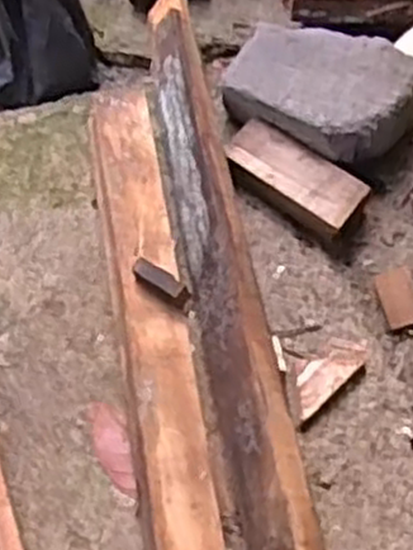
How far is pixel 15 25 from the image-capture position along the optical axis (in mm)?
1076

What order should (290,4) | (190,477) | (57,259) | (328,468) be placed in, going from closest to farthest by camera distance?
(190,477) < (328,468) < (57,259) < (290,4)

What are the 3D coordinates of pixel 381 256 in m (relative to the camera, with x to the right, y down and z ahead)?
(0.190, -0.020, 0.988)

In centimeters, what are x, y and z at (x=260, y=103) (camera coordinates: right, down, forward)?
(5.8, -18.7, 99.6)

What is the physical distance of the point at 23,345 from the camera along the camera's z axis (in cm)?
94.4

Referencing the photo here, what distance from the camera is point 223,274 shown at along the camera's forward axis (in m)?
0.905

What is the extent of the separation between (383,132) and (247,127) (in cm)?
15.0

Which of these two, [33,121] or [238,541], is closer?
[238,541]

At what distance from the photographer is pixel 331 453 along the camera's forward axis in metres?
0.878

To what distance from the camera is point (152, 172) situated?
94.0 cm

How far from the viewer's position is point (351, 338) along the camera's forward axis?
935 millimetres

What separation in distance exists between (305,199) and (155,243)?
6.85 inches

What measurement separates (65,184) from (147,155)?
0.134 metres

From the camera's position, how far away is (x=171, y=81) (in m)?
1.048

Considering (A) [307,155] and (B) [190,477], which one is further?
(A) [307,155]

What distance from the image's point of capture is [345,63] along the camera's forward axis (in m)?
0.989

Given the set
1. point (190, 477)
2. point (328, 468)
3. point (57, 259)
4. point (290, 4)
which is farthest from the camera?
point (290, 4)

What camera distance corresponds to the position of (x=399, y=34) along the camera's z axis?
1090mm

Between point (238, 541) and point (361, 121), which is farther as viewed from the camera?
point (361, 121)

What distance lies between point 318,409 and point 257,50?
0.411m

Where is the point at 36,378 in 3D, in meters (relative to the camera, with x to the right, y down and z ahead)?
(-0.174, 0.106, 0.926)

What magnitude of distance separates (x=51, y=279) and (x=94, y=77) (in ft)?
0.966
